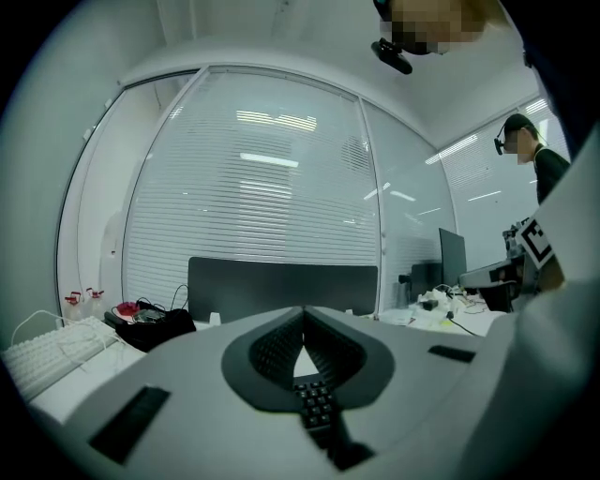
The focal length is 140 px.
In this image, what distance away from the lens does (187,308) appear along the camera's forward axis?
0.403 metres

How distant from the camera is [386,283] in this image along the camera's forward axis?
0.667m

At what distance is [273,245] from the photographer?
0.547m

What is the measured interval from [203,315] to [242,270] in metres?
0.224

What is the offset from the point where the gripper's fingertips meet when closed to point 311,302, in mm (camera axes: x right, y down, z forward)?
(38, 191, 414)

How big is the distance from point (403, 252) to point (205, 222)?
101.6 centimetres

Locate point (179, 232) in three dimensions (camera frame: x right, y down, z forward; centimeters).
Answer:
(-46.1, -2.7, 44.7)

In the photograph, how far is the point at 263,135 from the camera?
58.9 cm

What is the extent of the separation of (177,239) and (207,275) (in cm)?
19.1

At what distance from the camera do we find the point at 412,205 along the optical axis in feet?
2.649

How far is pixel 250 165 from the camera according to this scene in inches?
21.85

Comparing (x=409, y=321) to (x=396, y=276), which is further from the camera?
(x=396, y=276)

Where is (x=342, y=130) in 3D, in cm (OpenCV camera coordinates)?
(26.6, -68.0, 73.2)

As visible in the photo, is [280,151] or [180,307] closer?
[180,307]

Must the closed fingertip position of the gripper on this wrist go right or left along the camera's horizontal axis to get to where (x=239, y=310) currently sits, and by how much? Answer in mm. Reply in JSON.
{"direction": "left", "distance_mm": 223}

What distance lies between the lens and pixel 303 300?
516mm

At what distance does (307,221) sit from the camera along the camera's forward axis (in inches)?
23.44

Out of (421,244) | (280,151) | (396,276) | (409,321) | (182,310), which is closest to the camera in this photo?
(182,310)

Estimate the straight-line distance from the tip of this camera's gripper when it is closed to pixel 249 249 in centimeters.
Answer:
45.6

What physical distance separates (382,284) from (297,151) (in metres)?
0.800

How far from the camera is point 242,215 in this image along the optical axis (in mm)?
525

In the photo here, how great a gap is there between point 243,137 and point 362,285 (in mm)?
886

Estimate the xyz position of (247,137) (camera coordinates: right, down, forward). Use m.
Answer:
(-0.247, -0.490, 0.566)

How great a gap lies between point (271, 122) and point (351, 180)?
20.63 inches

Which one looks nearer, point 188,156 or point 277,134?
point 188,156

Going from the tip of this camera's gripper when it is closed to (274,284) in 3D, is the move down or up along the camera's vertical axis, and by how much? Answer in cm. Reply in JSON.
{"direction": "down", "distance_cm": 10.8}

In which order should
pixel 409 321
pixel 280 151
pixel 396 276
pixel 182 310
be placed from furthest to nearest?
pixel 396 276, pixel 280 151, pixel 409 321, pixel 182 310
